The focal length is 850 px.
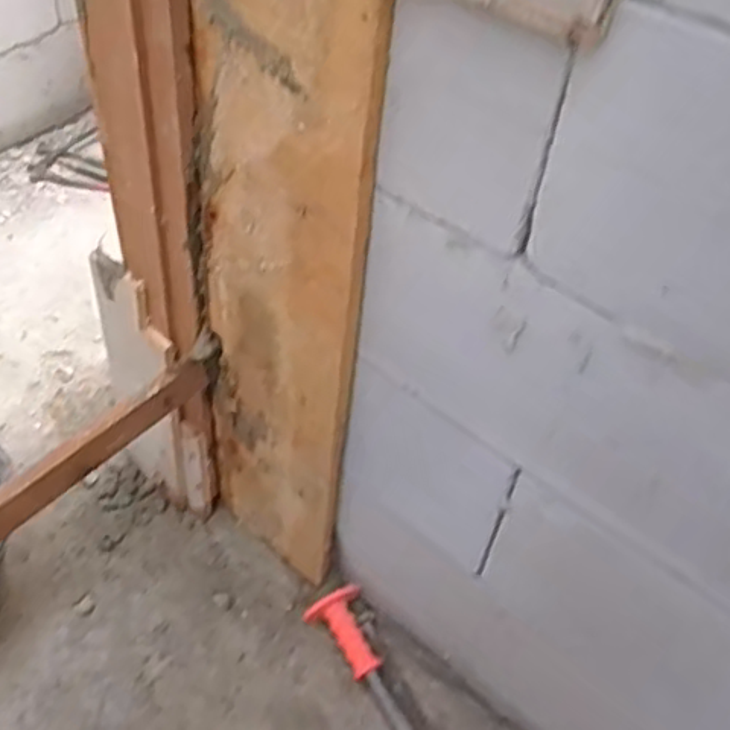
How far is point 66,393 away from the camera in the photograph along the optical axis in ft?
4.228

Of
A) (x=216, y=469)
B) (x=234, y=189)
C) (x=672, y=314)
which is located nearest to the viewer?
(x=672, y=314)

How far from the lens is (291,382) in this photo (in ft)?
2.843

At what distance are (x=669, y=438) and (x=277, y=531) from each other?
64.6 centimetres

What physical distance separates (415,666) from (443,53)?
740mm

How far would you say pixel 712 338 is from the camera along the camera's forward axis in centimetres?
55.8

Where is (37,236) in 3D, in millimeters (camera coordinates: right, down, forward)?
(-618, -242, 1509)

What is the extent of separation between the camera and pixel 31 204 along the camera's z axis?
61.37 inches

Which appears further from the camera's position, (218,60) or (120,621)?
(120,621)

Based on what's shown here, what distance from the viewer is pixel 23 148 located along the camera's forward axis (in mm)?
1649

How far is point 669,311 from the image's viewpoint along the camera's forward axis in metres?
0.566

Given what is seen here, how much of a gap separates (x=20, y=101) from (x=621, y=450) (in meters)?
1.389

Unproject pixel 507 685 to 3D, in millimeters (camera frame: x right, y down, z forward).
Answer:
(146, 344, 986)

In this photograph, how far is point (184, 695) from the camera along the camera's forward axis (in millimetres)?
1017

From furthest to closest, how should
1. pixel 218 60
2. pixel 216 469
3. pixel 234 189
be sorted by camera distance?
pixel 216 469
pixel 234 189
pixel 218 60

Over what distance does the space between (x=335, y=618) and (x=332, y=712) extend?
10.3 centimetres

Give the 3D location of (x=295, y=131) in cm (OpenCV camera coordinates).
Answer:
(-5.6, -18.2, 64.5)

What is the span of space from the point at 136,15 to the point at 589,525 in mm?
559

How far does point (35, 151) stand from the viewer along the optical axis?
64.69 inches

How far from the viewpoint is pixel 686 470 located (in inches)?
24.59

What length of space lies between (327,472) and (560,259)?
0.439 m

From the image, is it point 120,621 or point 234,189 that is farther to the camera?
point 120,621
